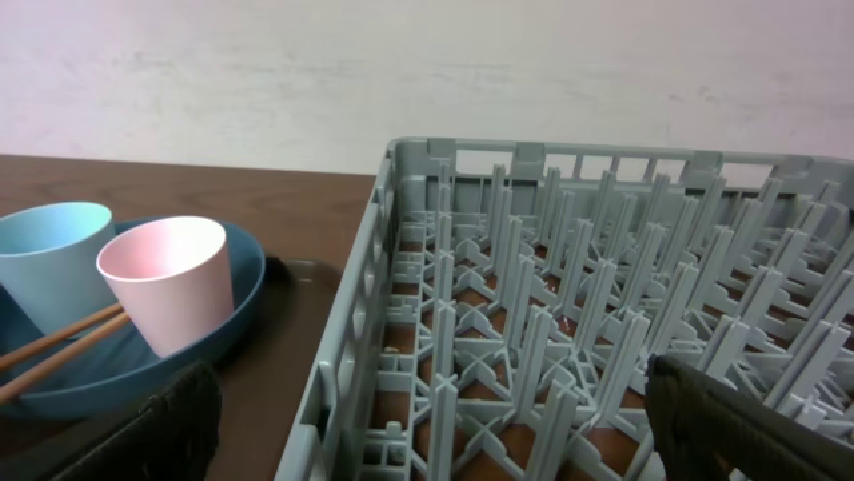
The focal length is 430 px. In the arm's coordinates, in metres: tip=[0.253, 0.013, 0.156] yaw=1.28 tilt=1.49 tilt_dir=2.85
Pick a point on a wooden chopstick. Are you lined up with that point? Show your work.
Wooden chopstick: at (96, 334)
Where the gripper would land if lowered straight down: below the picture
Error right in the picture ≈ -0.211 m
Error up in the picture ≈ 0.144 m
Picture right, in the arm's axes = (cos(yaw), sin(yaw)) = (cos(1.28), sin(1.28)) = (0.287, 0.958)
Picture up, in the arm's axes = (-sin(yaw), cos(yaw)) = (-0.958, 0.287)
Move = error right × picture right + error up × picture up = -0.211 × (0.287, 0.958) + 0.144 × (-0.958, 0.287) = (-0.199, -0.161) m
Goal = tip + move = (0.253, 0.013) + (-0.199, -0.161) = (0.054, -0.148) m
Distance to move = √((-0.199)² + (-0.161)²) = 0.256 m
Lined up (within 0.02 m)? 0.256 ≥ 0.02, so no
